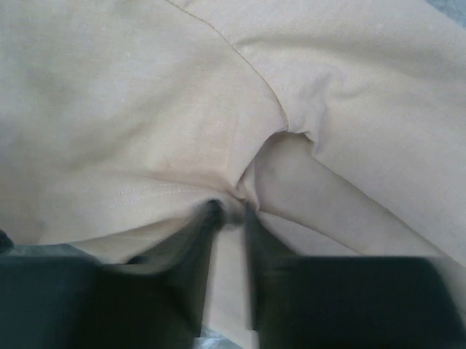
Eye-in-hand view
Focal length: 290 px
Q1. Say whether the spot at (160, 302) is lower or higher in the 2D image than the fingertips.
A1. In the 2D image, the spot at (160, 302) appears lower than the fingertips.

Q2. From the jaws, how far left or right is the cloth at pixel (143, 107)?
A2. Roughly 5.3 centimetres to the left.

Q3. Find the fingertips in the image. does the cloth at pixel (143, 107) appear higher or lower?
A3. In the image, the cloth at pixel (143, 107) appears higher than the fingertips.

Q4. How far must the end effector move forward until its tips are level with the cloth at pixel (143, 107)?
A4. 6.0 centimetres in the pointing direction.

